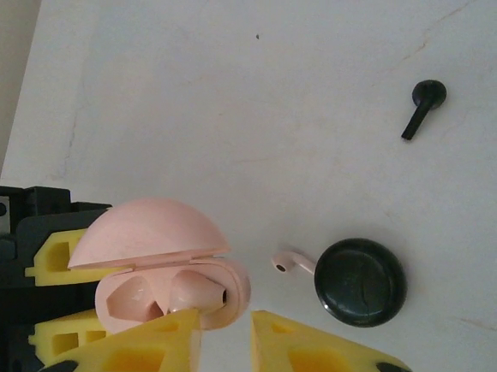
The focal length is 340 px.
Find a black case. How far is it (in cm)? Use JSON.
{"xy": [360, 282], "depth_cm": 18.0}
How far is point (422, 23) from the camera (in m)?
0.188
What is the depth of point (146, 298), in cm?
10.3
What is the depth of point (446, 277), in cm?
17.3
